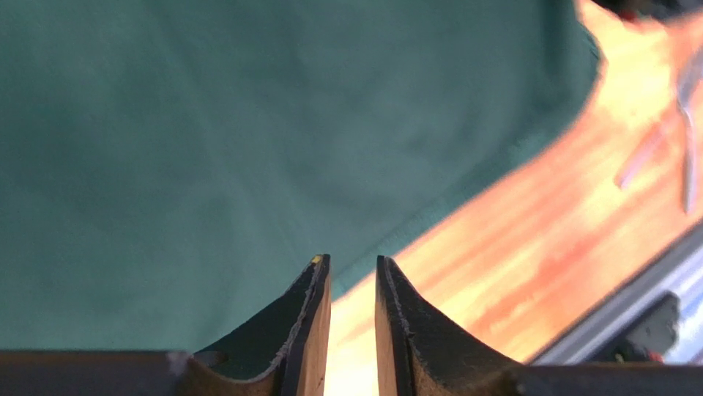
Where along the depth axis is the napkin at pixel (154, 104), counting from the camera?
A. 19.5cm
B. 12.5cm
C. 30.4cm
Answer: A
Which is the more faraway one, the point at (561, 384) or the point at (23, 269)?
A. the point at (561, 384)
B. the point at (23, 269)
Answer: B
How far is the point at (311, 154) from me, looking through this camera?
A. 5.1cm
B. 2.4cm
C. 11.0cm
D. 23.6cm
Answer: D
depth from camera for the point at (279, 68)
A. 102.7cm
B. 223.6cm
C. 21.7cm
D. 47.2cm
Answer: C
